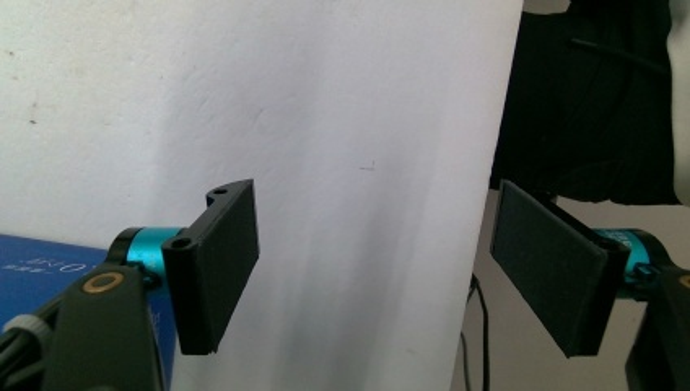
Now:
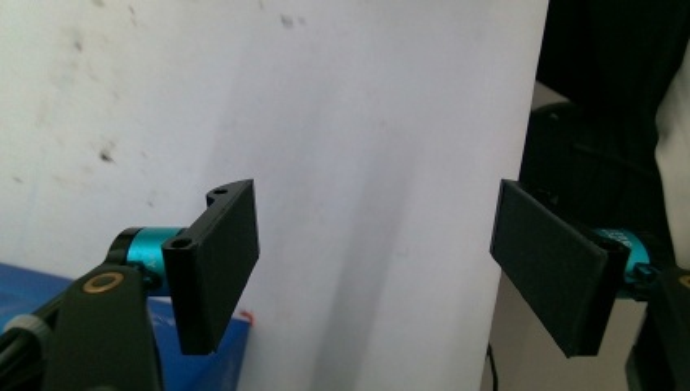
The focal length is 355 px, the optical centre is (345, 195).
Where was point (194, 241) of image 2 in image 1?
on the gripper
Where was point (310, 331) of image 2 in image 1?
[259, 268]
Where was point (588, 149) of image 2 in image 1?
[591, 39]
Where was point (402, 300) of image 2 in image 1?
[370, 223]
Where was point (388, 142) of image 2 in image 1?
[342, 19]
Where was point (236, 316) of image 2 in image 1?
hidden
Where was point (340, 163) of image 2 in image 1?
[281, 51]
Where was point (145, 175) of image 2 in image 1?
[15, 81]
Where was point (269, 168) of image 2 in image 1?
[186, 63]
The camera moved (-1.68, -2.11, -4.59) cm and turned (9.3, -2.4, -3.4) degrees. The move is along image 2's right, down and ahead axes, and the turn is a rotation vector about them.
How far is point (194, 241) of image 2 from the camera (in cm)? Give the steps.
Same point in image 1: it moves with the camera, so can't triangulate
Depth ≈ 7.2 cm
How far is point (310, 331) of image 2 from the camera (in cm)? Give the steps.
Same point in image 1: (259, 268)
Lens distortion: small
Corrected for the turn = (259, 268) rotated by (-9.3, 2.4, 3.4) degrees = (265, 325)
Shift in x = 265 - 310 = -45 px
Pixels from centre = 265 - 345 = -80 px
Depth = (focal length * move right - pixels from centre * move ahead) / shift = (355 * (-1.68) - (-80) * (-4.59)) / (-45) = (-596.4 - 367.2) / (-45) = -963.6 / (-45) = 21.4 cm
